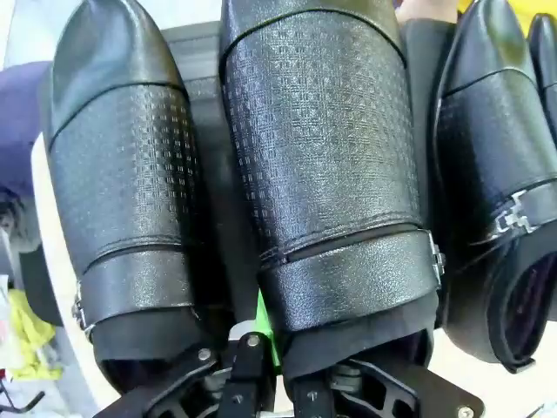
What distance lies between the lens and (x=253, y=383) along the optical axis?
0.084 metres

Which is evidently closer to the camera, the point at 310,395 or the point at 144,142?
the point at 310,395

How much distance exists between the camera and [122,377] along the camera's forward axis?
0.106m

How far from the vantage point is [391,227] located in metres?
0.089

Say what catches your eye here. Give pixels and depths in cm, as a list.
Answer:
- stand (196, 52): 16.0 cm

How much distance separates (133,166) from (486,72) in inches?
7.96

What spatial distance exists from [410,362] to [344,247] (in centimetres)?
4.3

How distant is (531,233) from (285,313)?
0.148m

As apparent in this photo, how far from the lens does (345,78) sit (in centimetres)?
9.2

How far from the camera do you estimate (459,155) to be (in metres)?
0.175

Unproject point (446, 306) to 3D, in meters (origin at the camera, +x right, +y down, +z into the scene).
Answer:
(0.127, 0.070, 0.213)

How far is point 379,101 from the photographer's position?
0.096 m

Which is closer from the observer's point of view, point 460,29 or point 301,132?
point 301,132

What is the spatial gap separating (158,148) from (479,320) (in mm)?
212

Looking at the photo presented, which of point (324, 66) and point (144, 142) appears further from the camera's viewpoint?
point (144, 142)

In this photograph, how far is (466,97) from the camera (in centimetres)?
16.5

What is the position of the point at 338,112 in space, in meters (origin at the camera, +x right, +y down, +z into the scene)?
(0.017, -0.031, 0.091)

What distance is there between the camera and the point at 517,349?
0.562 feet
